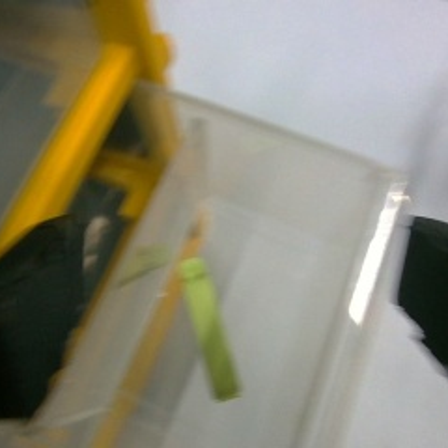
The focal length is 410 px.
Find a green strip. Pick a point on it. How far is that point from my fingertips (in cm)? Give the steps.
Where the fingertips would meet: pixel (239, 251), depth ≈ 11.4 cm
Green strip: pixel (200, 292), depth ≈ 19.2 cm
Forward = object depth − fingertip depth = 19.2 − 11.4 = 7.8 cm
Right of the fingertips ≈ -1.2 cm
Down from the fingertips ≈ 2.5 cm
Total distance = √(forward² + right² + down²) = √(7.8² + (-1.2)² + 2.5²) = 8.3 cm
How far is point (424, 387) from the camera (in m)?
0.287
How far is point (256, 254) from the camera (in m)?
0.331
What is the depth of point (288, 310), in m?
0.314
